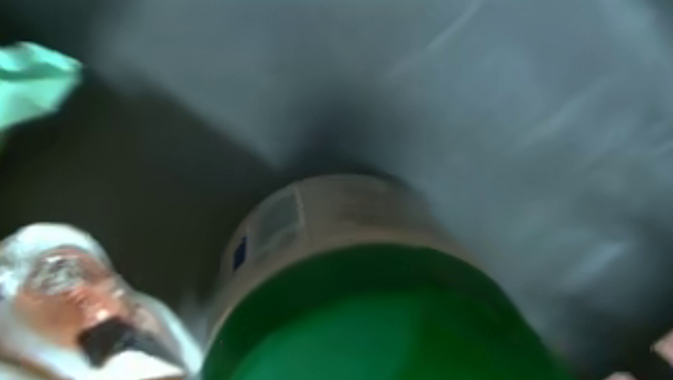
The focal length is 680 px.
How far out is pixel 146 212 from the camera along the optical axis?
0.182 metres

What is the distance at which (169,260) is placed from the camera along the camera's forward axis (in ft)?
0.610

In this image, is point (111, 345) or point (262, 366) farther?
point (111, 345)

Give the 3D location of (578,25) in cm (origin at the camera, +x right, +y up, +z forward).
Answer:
(6.4, 4.3, 18.2)

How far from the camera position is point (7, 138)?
0.564 feet

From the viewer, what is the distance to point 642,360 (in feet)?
0.609

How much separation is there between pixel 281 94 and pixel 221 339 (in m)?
0.080

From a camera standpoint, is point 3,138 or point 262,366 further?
point 3,138

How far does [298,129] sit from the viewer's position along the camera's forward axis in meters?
0.182

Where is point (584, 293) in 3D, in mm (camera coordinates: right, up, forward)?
(71, -30, 200)

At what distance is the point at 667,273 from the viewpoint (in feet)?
0.638

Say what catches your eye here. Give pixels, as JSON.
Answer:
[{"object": "clear crinkled wrapper", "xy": [40, 308]}]

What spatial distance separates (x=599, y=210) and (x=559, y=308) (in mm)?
30

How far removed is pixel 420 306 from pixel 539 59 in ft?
0.338

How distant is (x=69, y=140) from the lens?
0.175m

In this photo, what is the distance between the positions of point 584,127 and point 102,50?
131 millimetres

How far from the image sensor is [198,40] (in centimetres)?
17.3

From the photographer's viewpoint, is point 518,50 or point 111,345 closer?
point 111,345
